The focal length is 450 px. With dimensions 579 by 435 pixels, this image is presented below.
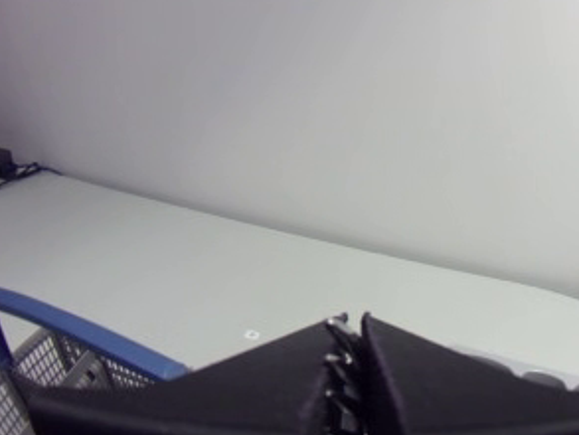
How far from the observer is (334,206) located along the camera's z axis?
769 mm

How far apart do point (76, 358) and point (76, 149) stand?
730 millimetres

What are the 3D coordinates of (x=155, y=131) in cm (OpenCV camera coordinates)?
(-27.1, -16.8, 86.0)

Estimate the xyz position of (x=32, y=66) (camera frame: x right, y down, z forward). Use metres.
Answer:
(-0.654, -0.363, 0.945)

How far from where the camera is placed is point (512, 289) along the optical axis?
2.139ft

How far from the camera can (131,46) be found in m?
0.800

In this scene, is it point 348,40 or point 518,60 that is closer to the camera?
point 518,60

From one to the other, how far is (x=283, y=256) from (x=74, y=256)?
1.207 feet

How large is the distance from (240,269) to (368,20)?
427 millimetres

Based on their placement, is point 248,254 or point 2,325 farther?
point 248,254

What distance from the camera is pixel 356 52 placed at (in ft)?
2.103

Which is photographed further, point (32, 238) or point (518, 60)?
point (32, 238)

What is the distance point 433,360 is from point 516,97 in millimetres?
620

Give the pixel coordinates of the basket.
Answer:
[22, 394]

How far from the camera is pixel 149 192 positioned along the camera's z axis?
0.934 metres

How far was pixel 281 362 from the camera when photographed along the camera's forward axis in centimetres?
6.9

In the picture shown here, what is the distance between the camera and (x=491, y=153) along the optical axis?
2.041 ft

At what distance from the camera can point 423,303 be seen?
630 mm
